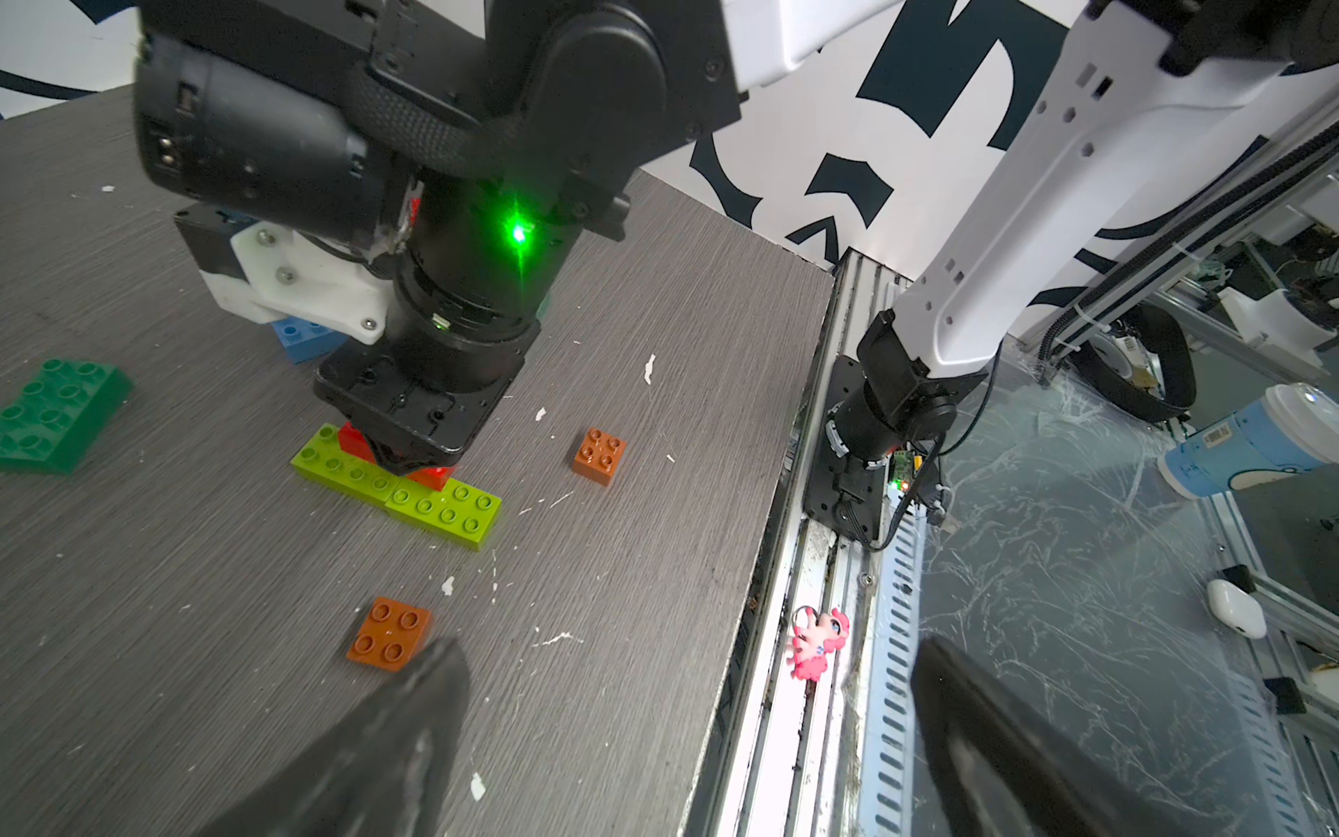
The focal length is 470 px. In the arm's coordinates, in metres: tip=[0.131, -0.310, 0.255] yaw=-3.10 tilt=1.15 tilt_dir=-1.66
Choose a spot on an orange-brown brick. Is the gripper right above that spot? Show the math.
Orange-brown brick: pixel (397, 623)
Going straight down, the gripper lands at: (567, 746)
Error right in the picture: about -0.106 m
Error up in the picture: about 0.052 m
Picture right, in the arm's axes = (cos(yaw), sin(yaw)) = (cos(-3.10), sin(-3.10)) = (-0.999, -0.042)
Picture up, in the arm's axes = (-sin(yaw), cos(yaw)) = (0.042, -0.999)
Move = error right * picture right + error up * picture up = -0.106 * (-0.999, -0.042) + 0.052 * (0.042, -0.999) = (0.108, -0.047) m
Target = tip + move = (0.131, -0.310) + (0.108, -0.047) = (0.239, -0.357) m
Length of the move = sqrt(0.108^2 + (-0.047)^2) = 0.118 m
Lined up (within 0.02 m)? 0.118 >= 0.02, so no
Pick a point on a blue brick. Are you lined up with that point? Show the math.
Blue brick: pixel (309, 341)
Going straight down, the gripper lands at: (567, 746)
Error right in the picture: about -0.224 m
Error up in the picture: about 0.227 m
Picture right, in the arm's axes = (cos(yaw), sin(yaw)) = (cos(-3.10), sin(-3.10)) = (-0.999, -0.042)
Picture up, in the arm's axes = (-sin(yaw), cos(yaw)) = (0.042, -0.999)
Move = error right * picture right + error up * picture up = -0.224 * (-0.999, -0.042) + 0.227 * (0.042, -0.999) = (0.233, -0.217) m
Target = tip + move = (0.131, -0.310) + (0.233, -0.217) = (0.364, -0.527) m
Length of the move = sqrt(0.233^2 + (-0.217)^2) = 0.318 m
Lined up (within 0.02 m)? 0.318 >= 0.02, so no
